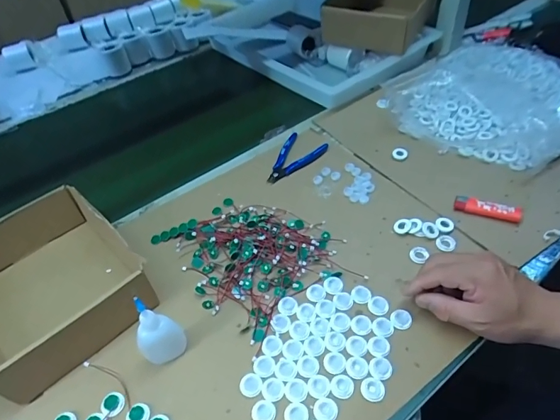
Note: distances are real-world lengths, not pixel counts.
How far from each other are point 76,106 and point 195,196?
449 millimetres

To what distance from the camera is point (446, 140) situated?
0.638 metres

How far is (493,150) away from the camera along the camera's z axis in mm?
607

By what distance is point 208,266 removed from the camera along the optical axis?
0.521 metres

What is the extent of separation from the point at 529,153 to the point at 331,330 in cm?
40.2

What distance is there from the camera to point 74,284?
524 millimetres

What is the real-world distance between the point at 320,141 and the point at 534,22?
0.626 m

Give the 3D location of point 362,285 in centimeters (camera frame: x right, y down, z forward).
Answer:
(10.0, 9.1, 48.6)

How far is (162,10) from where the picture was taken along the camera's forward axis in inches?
42.17

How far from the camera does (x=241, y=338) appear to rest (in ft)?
1.486

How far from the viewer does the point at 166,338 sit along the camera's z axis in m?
0.411

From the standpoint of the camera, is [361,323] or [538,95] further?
[538,95]

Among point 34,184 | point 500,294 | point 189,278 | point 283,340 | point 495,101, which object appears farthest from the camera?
point 34,184

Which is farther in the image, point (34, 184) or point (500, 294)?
point (34, 184)

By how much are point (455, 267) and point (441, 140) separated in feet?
0.976

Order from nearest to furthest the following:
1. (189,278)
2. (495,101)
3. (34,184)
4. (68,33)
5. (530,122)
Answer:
(189,278)
(530,122)
(495,101)
(34,184)
(68,33)

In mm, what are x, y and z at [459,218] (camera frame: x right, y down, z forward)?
(238, 11, 534)

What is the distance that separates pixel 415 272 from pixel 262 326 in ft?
0.647

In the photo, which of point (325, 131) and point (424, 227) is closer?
point (424, 227)

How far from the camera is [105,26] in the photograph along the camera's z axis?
1.038m

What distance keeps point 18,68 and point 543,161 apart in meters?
1.132

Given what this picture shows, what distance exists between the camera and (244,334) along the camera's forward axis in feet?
1.493

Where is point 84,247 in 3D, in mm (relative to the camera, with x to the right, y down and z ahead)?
(-274, 52, 565)
